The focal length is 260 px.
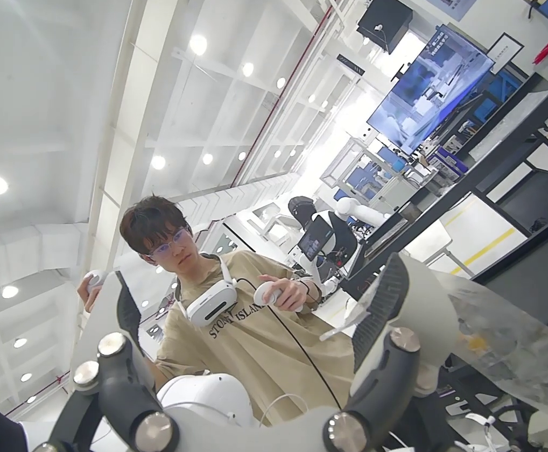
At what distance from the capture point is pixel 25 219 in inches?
99.35

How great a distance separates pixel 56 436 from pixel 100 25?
10.252ft

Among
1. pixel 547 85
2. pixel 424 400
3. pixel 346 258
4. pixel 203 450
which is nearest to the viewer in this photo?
pixel 203 450

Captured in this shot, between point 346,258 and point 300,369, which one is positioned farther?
point 346,258

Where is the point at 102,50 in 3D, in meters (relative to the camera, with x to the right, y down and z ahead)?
(-1.559, -1.592, 2.298)

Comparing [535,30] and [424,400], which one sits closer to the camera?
[424,400]

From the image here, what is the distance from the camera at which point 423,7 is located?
7.739ft

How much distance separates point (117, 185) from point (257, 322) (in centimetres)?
283.4

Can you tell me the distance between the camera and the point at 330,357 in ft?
2.06

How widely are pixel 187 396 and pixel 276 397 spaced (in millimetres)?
344

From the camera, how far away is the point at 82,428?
0.202 feet

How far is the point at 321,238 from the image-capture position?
1.34 metres

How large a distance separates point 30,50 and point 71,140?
0.83 meters

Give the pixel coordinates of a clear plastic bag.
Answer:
(507, 339)

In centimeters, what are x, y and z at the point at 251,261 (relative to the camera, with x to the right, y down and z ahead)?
(-6.3, 10.6, 74.0)

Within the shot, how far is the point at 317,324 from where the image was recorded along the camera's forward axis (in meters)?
0.69

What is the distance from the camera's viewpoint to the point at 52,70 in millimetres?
2074

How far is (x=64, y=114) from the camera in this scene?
7.663 ft
